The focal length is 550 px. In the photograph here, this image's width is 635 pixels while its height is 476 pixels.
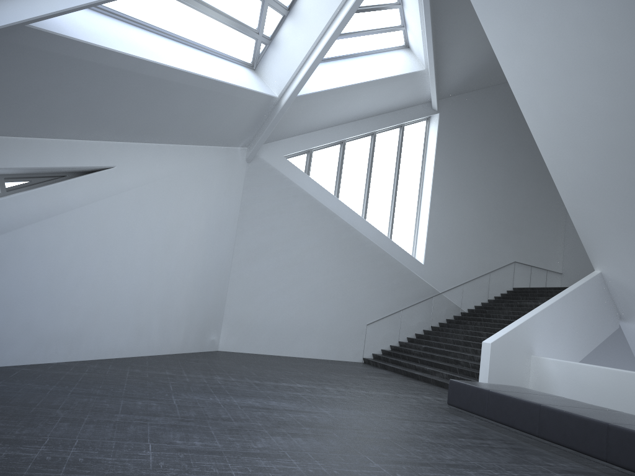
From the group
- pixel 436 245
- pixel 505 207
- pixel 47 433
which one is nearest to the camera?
pixel 47 433

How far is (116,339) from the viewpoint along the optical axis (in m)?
10.9

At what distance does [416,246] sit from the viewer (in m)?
20.7

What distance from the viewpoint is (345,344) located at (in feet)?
59.5

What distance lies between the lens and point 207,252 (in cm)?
1443

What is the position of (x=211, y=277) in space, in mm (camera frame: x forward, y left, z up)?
(14783, 2859, -1059)

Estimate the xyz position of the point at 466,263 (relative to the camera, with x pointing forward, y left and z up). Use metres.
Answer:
(21.49, -5.80, -0.98)

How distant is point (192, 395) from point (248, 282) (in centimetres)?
843

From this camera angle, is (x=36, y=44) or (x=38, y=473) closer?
(x=38, y=473)

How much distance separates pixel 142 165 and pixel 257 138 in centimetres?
505

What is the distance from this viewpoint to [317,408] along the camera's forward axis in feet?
26.7

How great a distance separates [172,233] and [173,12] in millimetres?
4737

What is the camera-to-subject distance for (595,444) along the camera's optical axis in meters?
6.50

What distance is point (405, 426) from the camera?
7.68m

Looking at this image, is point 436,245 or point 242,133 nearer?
point 242,133

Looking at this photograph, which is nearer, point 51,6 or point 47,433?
point 47,433

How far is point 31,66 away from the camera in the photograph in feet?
24.4

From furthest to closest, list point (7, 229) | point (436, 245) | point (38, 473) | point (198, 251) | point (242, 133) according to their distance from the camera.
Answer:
1. point (436, 245)
2. point (242, 133)
3. point (198, 251)
4. point (7, 229)
5. point (38, 473)

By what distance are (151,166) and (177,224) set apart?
1667 millimetres

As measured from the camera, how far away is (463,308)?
21.3 meters

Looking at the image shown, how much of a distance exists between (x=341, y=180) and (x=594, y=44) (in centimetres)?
999

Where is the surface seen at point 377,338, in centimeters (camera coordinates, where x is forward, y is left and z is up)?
(1888, -205, -344)

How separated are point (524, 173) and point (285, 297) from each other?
42.3 feet
